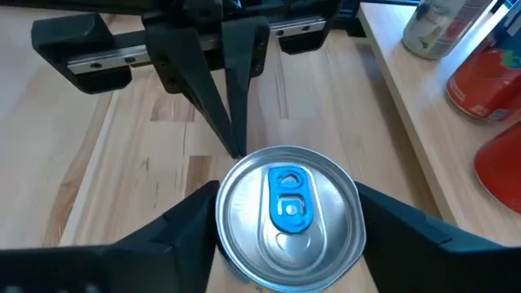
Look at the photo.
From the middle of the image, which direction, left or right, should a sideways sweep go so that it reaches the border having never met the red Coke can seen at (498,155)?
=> left
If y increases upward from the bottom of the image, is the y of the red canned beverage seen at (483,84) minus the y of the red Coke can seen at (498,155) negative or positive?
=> positive
